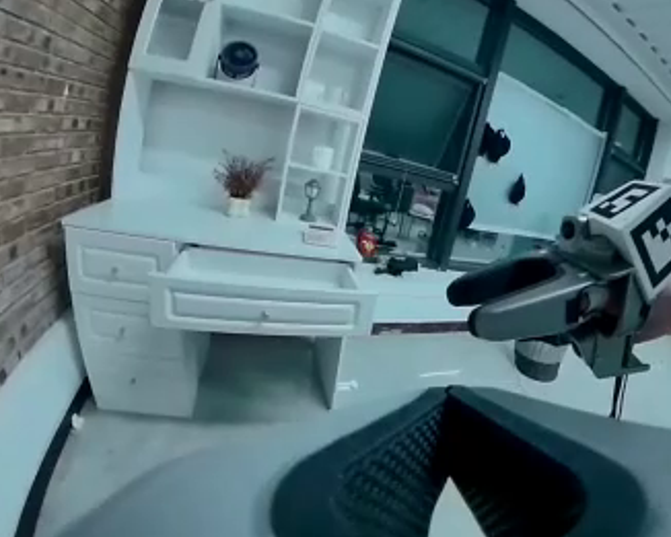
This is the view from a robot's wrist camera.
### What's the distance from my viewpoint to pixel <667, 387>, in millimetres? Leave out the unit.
1391

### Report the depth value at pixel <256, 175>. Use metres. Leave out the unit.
1.269

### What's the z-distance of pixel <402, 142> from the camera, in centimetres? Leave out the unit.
200.4

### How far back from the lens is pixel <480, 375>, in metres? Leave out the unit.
1.730

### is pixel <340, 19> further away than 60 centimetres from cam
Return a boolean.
True

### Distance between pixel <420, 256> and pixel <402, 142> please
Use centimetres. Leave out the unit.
91.1

